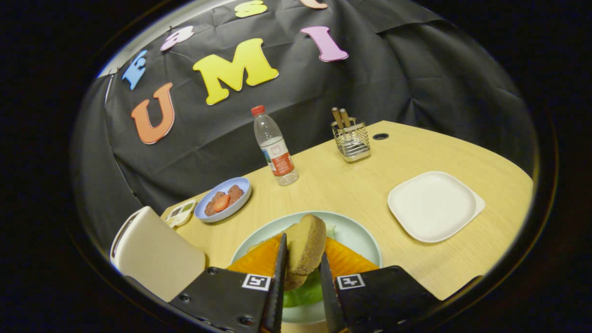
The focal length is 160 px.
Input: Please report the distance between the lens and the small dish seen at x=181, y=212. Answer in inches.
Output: Depth: 17.6 inches.
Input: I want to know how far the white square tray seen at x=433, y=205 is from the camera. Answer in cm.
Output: It's about 16.2 centimetres away.
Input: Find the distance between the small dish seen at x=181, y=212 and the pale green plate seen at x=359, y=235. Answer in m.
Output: My estimate is 0.595 metres.
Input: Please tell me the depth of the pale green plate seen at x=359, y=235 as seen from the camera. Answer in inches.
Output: About 6.9 inches from the camera.
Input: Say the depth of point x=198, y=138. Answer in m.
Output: That's 0.624 metres.
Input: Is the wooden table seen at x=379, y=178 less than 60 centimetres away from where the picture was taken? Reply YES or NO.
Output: YES
